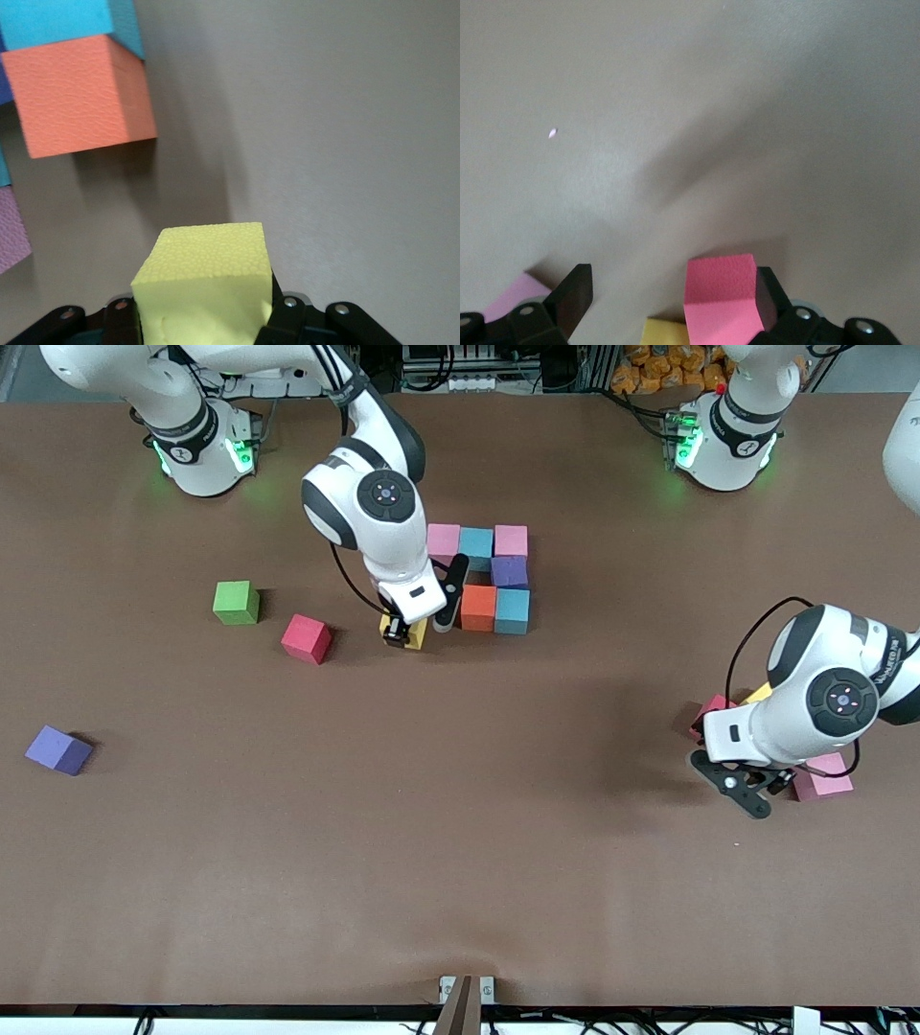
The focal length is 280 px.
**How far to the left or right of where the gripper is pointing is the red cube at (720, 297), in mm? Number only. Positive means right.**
+31

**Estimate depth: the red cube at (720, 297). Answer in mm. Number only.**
202

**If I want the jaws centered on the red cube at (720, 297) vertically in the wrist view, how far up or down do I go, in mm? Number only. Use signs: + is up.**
-30

